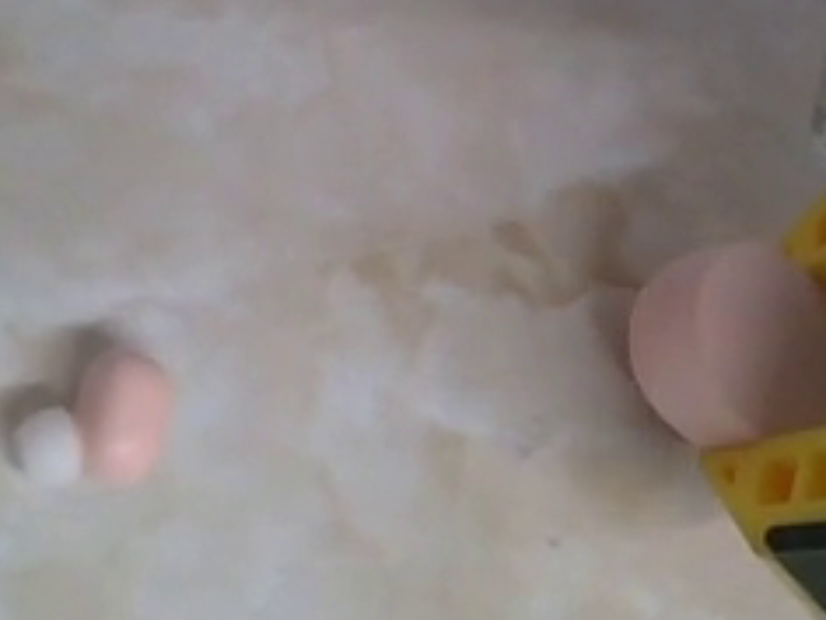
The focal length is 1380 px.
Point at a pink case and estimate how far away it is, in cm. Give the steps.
Position in the image: (750, 345)
Edge pixels: (731, 247), (769, 436)
Span in pixels = sqrt((769 - 731)^2 + (436 - 247)^2) = 193 px
True span ≈ 3.8 cm
Distance = focal length * true span / span in pixels = 1380 * 3.8 / 193 = 27.2 cm
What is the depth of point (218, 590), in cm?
23.8
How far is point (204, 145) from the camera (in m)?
0.258
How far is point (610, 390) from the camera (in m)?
0.299
